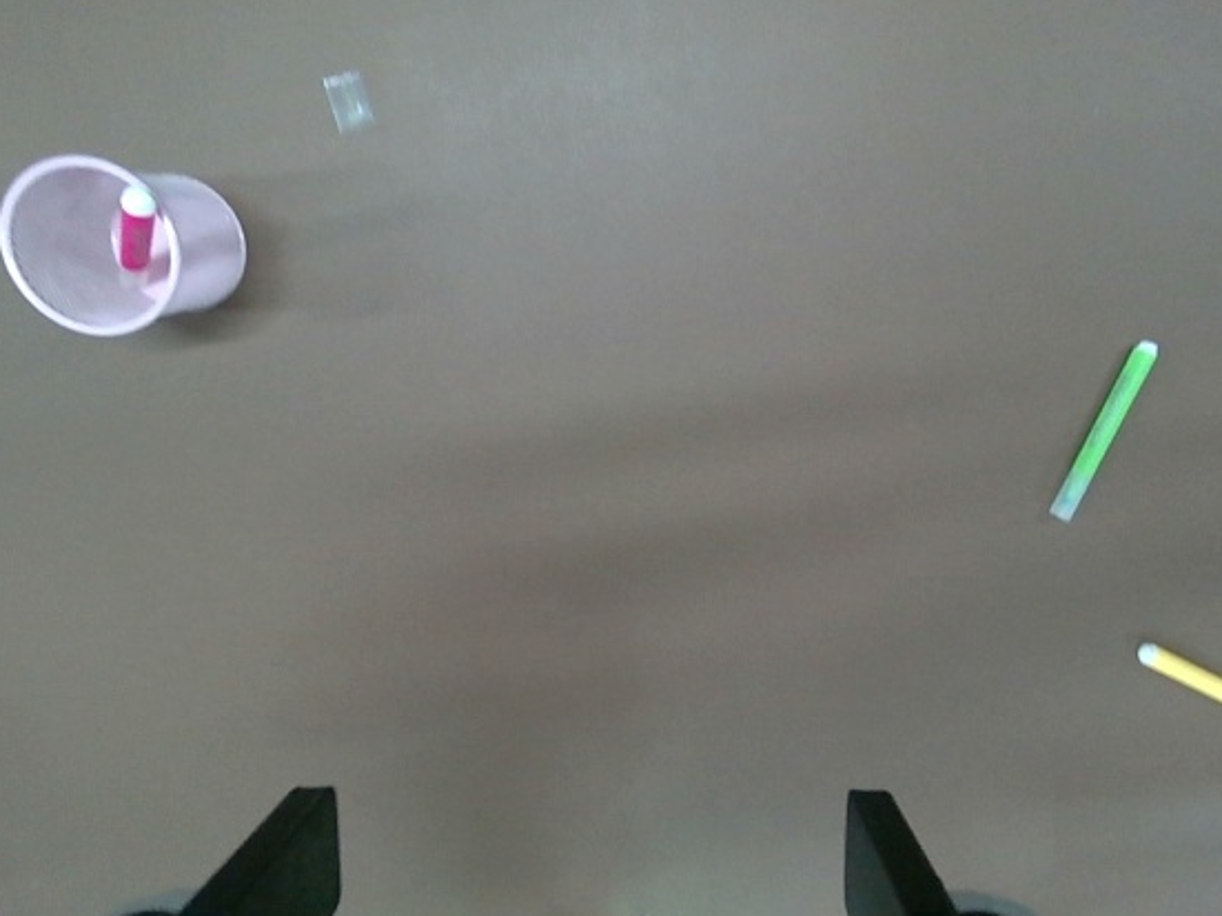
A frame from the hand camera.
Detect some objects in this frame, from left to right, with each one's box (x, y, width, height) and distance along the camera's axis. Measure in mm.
- pink marker: [120, 186, 37, 85]; 436 mm
- clear plastic piece: [324, 71, 51, 62]; 518 mm
- green marker: [1049, 342, 109, 179]; 578 mm

